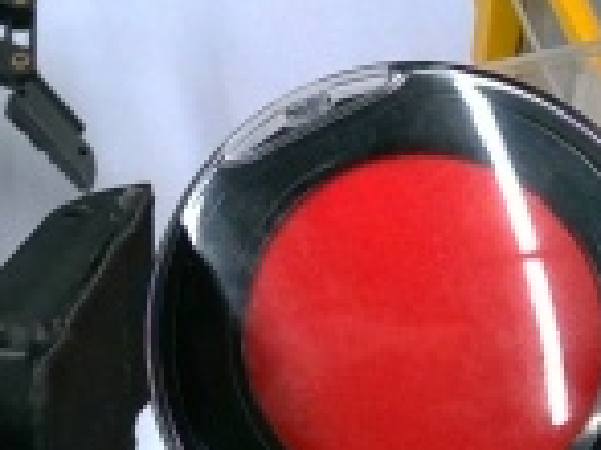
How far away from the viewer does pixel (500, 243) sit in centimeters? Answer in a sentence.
The camera is 8.4 centimetres from pixel (500, 243).
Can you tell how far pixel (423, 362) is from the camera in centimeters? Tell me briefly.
Around 8.4 centimetres.
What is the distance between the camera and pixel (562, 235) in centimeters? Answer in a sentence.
It's 8.4 centimetres away.
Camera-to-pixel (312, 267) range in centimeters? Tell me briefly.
Around 8.5 centimetres.
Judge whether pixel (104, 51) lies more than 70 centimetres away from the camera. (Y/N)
N
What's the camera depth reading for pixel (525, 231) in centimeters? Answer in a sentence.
I'd estimate 8.4 centimetres.
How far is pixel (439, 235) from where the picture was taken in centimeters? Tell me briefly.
Maybe 8.5 centimetres.
